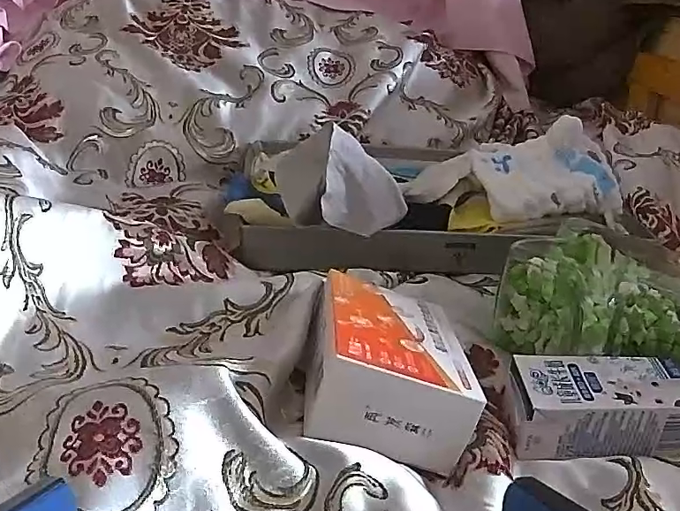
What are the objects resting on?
A shiny patterned fabric

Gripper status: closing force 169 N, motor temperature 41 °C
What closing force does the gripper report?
169 N

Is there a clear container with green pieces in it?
Yes, there is.

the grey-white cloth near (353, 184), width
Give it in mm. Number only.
79

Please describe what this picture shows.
A shallow grey tray of mixed cloth-like items, an orange and white box, a small carton and a clear container of green pieces sit on a white fabric with dark red floral and scroll patterns.

